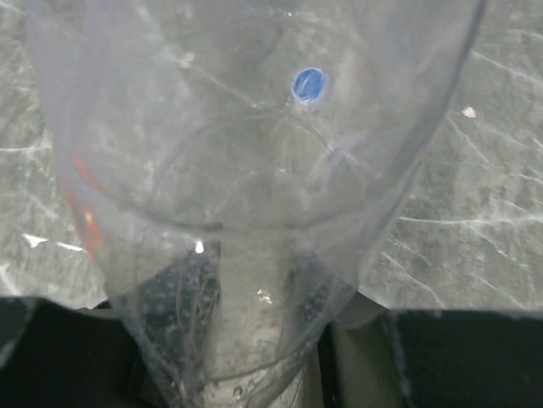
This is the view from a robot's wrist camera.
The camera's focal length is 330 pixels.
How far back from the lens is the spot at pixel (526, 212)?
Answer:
approximately 23.8 cm
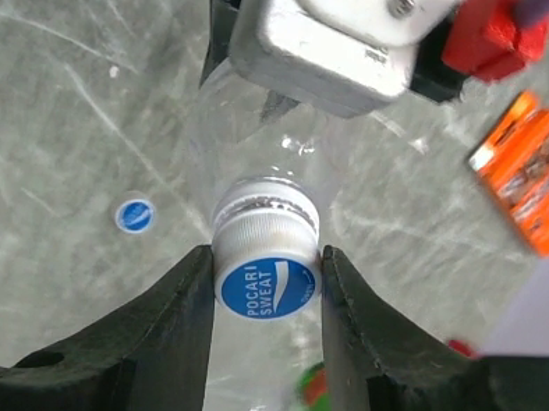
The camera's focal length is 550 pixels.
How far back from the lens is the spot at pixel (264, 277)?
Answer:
approximately 14.1 cm
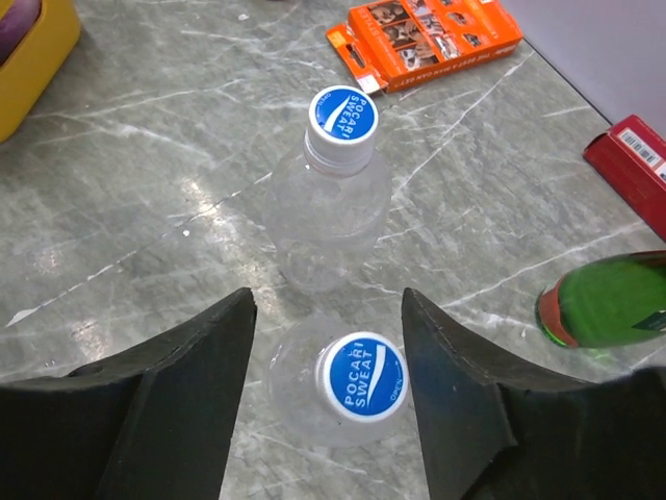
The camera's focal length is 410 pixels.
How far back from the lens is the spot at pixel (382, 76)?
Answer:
approximately 42.4 cm
